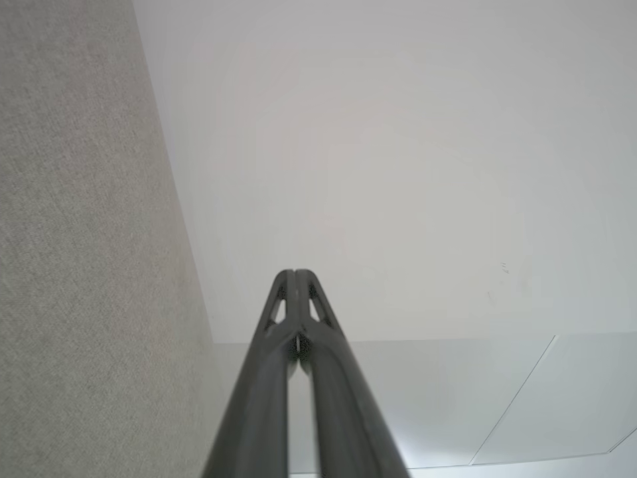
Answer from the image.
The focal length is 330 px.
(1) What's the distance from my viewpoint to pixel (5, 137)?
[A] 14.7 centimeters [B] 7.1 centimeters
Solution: [A] 14.7 centimeters
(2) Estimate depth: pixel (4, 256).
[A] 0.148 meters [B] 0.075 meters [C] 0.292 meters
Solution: [A] 0.148 meters
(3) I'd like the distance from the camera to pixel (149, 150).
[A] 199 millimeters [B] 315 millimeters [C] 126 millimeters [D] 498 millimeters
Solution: [B] 315 millimeters
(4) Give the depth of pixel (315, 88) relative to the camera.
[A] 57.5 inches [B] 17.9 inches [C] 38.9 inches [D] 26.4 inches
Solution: [B] 17.9 inches
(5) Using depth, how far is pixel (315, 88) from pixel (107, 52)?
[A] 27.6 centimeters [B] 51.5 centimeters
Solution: [A] 27.6 centimeters
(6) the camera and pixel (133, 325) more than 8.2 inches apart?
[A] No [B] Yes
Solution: [B] Yes
